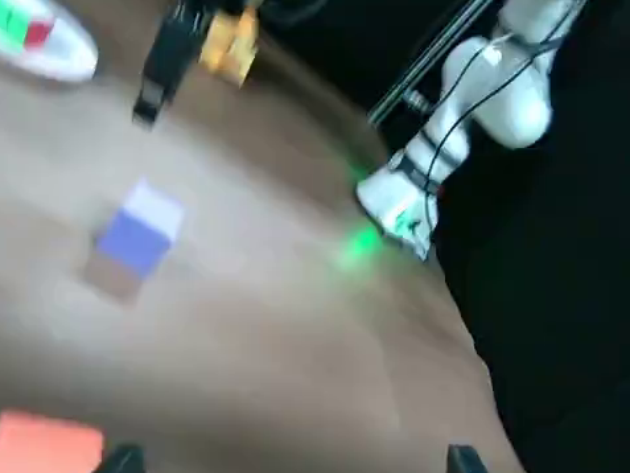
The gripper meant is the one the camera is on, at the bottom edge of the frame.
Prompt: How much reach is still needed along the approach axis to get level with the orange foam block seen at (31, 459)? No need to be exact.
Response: About 13 cm

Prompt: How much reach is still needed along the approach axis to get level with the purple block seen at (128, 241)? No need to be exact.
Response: About 37 cm

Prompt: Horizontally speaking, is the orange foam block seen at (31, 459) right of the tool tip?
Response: No

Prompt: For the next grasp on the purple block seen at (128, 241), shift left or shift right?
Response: Left

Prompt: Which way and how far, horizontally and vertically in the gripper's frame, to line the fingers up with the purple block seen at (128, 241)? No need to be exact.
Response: 20 cm to the left / 5 cm up

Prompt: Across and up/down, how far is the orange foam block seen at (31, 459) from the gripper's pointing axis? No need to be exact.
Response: 17 cm to the left / 7 cm down

